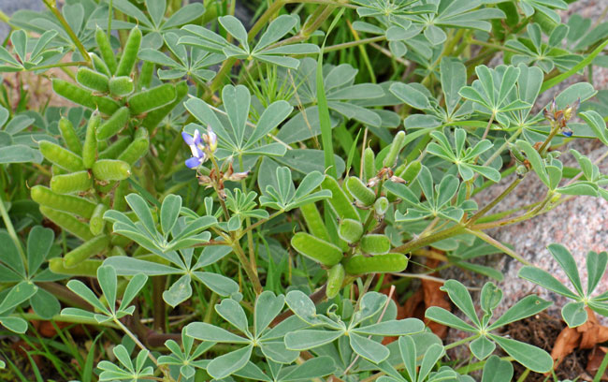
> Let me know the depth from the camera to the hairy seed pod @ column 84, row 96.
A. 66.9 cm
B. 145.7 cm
A
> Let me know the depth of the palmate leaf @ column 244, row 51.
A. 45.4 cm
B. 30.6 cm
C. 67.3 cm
C
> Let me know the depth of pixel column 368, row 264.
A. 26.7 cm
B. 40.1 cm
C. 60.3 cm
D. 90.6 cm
C
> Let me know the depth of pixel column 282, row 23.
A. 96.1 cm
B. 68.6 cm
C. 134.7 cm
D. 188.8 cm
B
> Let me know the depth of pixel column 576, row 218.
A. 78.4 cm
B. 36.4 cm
A
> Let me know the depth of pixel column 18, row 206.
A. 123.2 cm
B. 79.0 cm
B
